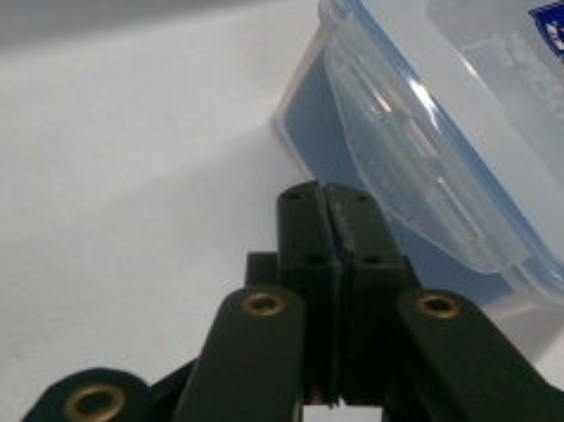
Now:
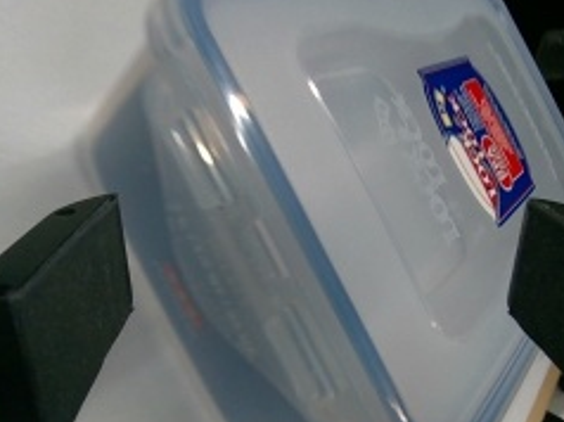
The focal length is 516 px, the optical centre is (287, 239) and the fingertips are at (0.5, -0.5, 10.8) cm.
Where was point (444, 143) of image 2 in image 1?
[559, 62]
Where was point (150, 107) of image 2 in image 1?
[327, 65]
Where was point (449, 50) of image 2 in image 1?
out of view
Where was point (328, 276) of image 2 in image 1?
[467, 150]
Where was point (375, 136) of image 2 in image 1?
[495, 61]
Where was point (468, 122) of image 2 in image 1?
out of view
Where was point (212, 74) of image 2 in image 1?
[368, 33]
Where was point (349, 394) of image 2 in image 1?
[493, 232]
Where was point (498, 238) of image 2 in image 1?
out of view
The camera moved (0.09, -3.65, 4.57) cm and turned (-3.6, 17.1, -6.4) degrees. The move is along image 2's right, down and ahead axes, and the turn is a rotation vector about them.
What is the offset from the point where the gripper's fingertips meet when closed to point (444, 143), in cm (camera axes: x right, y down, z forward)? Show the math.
Match in image 1: (559, 62)
Lens distortion: small
Without the rotation = (559, 62) rotated by (3.6, -17.1, 6.4) degrees = (406, 67)
Shift in y = 67 - 143 = -76 px
Pixels from centre = 67 - 239 = -172 px
Depth = (focal length × move down - pixels from centre × move ahead) / shift = (516 × (-3.65) - (-172) × 4.57) / (-76) = (-1883.4 - (-786.04)) / (-76) = -1097.36 / (-76) = 14.4 cm
Right of the camera = (x - centre x) × depth / focal length = (444 - 287) × 14.4 / 516 = 4.4 cm
Down from the camera = (y - centre y) × depth / focal length = (143 - 239) × 14.4 / 516 = -2.7 cm
From the fingertips = (right, down, depth) - fingertips = (4.4, -2.7, 14.4) - (0.5, -0.5, 10.8) = (3.9, -2.2, 3.6) cm
Is that point where the fingertips would close? no
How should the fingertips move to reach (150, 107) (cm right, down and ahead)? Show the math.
Match in image 1: (327, 65)
Lens distortion: small
Without the rotation = (327, 65) rotated by (3.6, -17.1, 6.4) degrees = (193, 22)
Shift in y = 22 - 107 = -85 px
Pixels from centre = 22 - 239 = -217 px
Depth = (focal length × move down - pixels from centre × move ahead) / shift = (516 × (-3.65) - (-217) × 4.57) / (-85) = (-1883.4 - (-991.69)) / (-85) = -891.71 / (-85) = 10.5 cm
Right of the camera = (x - centre x) × depth / focal length = (150 - 287) × 10.5 / 516 = -2.8 cm
Down from the camera = (y - centre y) × depth / focal length = (107 - 239) × 10.5 / 516 = -2.7 cm
From the fingertips = (right, down, depth) - fingertips = (-2.8, -2.7, 10.5) - (0.5, -0.5, 10.8) = (-3.3, -2.2, -0.3) cm
Is that point where the fingertips would close? no
